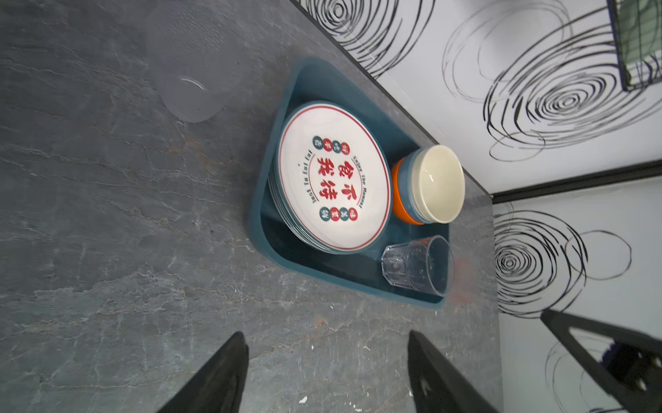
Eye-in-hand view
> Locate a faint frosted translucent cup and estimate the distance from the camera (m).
193,96, 0.261 metres
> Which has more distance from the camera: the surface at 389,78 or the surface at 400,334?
the surface at 389,78
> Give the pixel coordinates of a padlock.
The camera can't see the padlock from here.
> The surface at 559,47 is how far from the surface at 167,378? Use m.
0.723 metres
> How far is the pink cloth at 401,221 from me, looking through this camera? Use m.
I don't see a pink cloth.
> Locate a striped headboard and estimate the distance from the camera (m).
No striped headboard in view, so I can't say.
